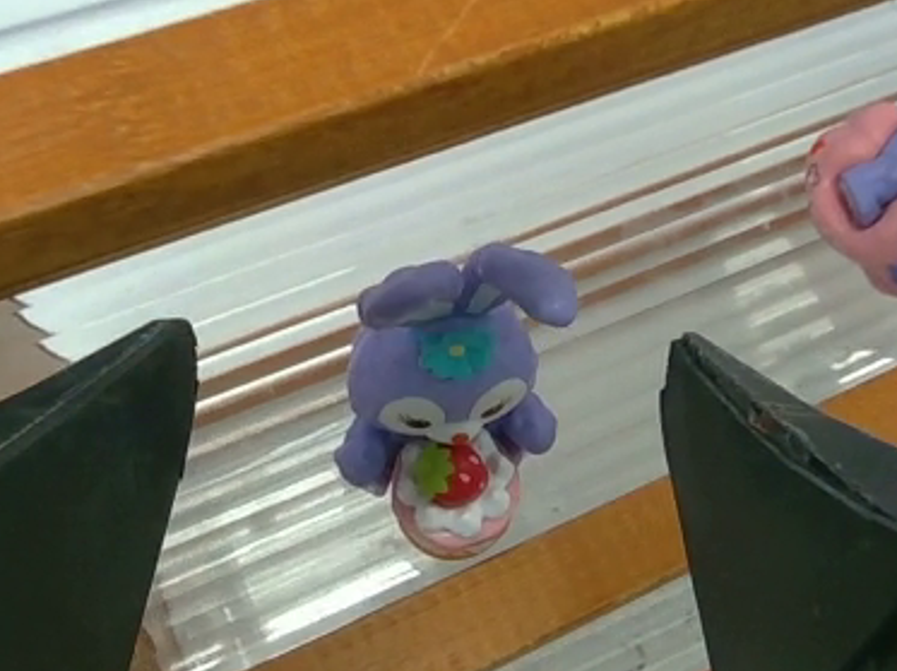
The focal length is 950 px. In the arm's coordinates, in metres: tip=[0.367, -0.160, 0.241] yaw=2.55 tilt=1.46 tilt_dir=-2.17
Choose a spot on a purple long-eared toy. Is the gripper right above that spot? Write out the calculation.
Purple long-eared toy: at (443, 361)
Spot straight below the gripper: (424, 349)
Error right in the picture: about 0.003 m
Error up in the picture: about 0.004 m
Picture right, in the arm's axes = (cos(yaw), sin(yaw)) = (cos(2.55), sin(2.55)) = (-0.830, 0.558)
Picture up, in the arm's axes = (-sin(yaw), cos(yaw)) = (-0.558, -0.830)
Move = error right * picture right + error up * picture up = 0.003 * (-0.830, 0.558) + 0.004 * (-0.558, -0.830) = (-0.005, -0.002) m
Target = tip + move = (0.367, -0.160) + (-0.005, -0.002) = (0.362, -0.162) m
Length of the move = sqrt((-0.005)^2 + (-0.002)^2) = 0.005 m
Lined up (within 0.02 m)? 0.005 < 0.02, so yes
